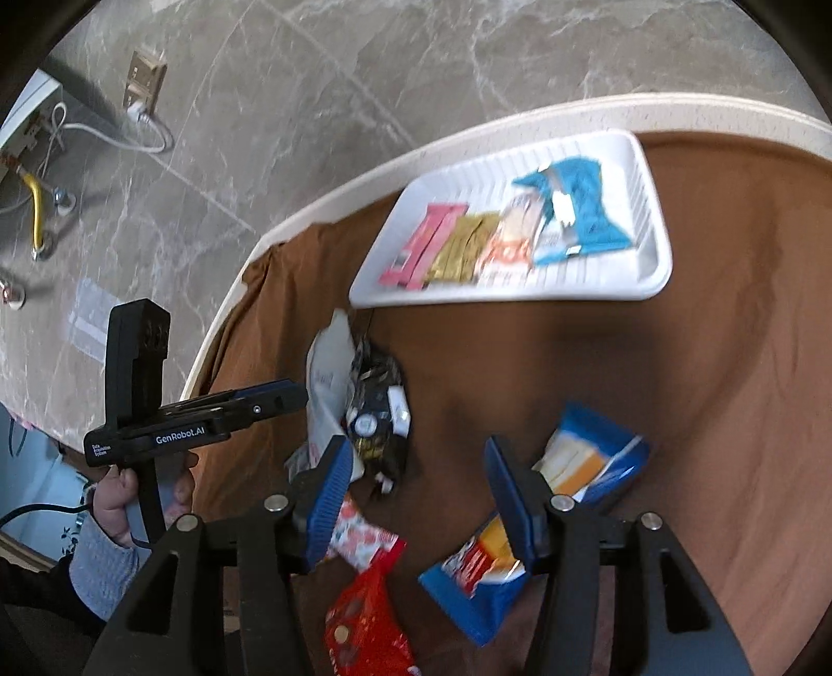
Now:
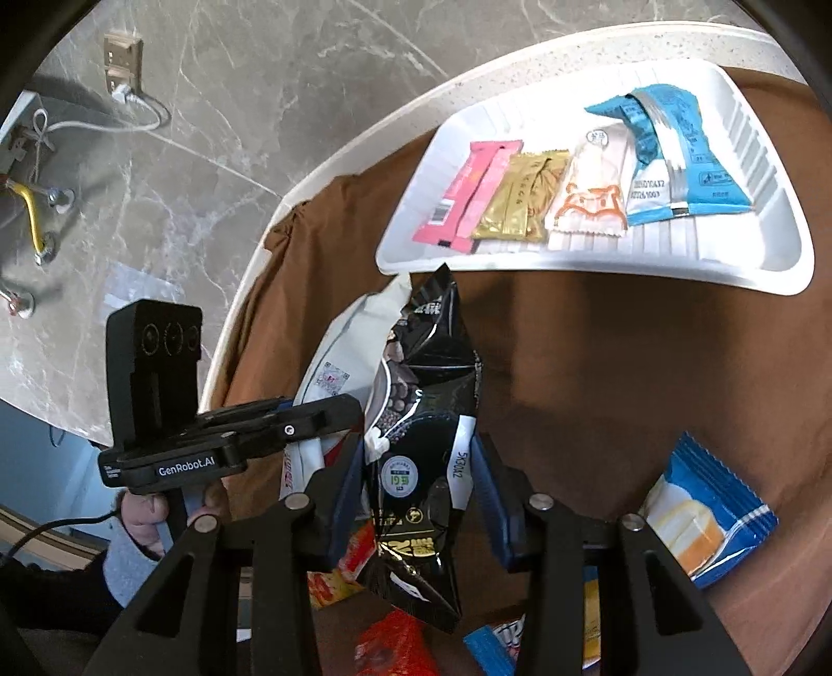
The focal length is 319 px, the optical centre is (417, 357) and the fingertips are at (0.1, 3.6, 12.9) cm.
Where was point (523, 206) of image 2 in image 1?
[461, 256]
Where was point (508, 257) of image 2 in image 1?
[446, 293]
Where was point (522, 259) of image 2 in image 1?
[456, 294]
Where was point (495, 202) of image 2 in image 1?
[441, 252]
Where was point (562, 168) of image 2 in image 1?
[492, 227]
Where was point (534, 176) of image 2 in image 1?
[471, 233]
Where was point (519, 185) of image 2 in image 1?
[460, 240]
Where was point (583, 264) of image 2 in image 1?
[498, 296]
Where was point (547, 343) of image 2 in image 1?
[471, 352]
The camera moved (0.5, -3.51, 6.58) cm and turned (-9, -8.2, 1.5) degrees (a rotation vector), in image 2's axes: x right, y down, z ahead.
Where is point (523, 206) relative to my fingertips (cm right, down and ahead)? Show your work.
Same point in image 1: (461, 256)
Lens distortion: too large to triangulate
Depth by eye ≈ 17.3 cm
Right of the camera ≈ 6.6 cm
Down from the camera ≈ -9.4 cm
From the fingertips = (right, down, depth) - fingertips = (6.6, -9.4, 17.3) - (0.1, 3.6, 12.9) = (6.5, -13.0, 4.4) cm
Is that point where the fingertips would close? no
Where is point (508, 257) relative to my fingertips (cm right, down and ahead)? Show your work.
Same point in image 1: (446, 293)
Lens distortion: too large to triangulate
Depth by eye ≈ 15.6 cm
Right of the camera ≈ 4.8 cm
Down from the camera ≈ -5.2 cm
From the fingertips = (right, down, depth) - fingertips = (4.8, -5.2, 15.6) - (0.1, 3.6, 12.9) = (4.7, -8.8, 2.7) cm
Is that point where the fingertips would close? no
